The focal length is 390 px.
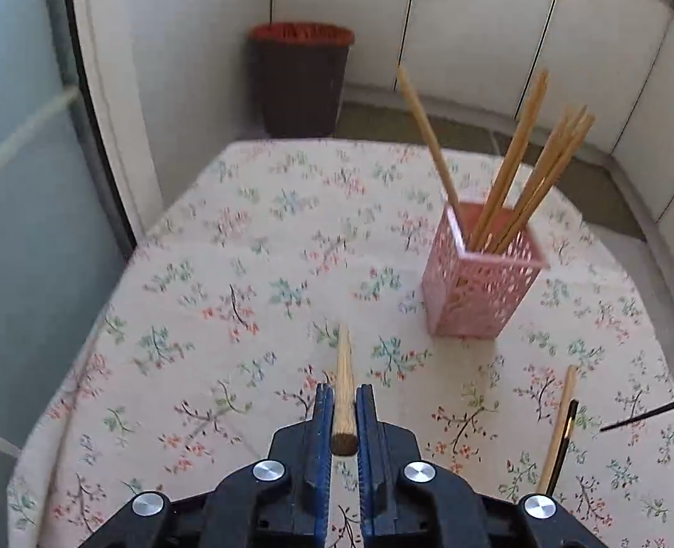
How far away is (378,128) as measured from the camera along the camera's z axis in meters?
1.107

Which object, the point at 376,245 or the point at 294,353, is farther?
the point at 376,245

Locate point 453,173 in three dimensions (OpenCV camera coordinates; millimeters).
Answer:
(157, -139, 500)

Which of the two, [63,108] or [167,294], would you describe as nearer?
[63,108]

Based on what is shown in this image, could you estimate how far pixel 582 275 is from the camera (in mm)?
415

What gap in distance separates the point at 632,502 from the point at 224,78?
103.9 cm

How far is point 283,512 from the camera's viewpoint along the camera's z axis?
0.066 m

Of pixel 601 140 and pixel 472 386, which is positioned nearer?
pixel 472 386

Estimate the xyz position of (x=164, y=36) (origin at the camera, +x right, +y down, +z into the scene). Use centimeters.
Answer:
(-29.1, -40.7, 51.7)

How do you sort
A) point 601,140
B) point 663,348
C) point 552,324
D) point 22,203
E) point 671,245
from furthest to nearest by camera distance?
1. point 601,140
2. point 671,245
3. point 663,348
4. point 552,324
5. point 22,203

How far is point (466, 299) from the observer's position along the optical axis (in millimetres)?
310

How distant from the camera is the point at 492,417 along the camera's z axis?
0.292m

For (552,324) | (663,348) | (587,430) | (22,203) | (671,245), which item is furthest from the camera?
(671,245)

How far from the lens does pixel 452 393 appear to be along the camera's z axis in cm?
30.6

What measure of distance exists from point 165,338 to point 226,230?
0.145 metres

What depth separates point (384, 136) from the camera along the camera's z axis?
3.540ft

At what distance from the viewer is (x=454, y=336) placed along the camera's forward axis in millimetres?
345

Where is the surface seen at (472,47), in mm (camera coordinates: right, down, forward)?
(396, -687, 966)

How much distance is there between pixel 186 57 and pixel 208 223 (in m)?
0.425

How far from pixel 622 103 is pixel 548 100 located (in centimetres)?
28.1

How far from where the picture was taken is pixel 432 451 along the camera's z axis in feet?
0.894

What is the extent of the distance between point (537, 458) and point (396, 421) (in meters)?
0.130

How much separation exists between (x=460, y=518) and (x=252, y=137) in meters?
1.098
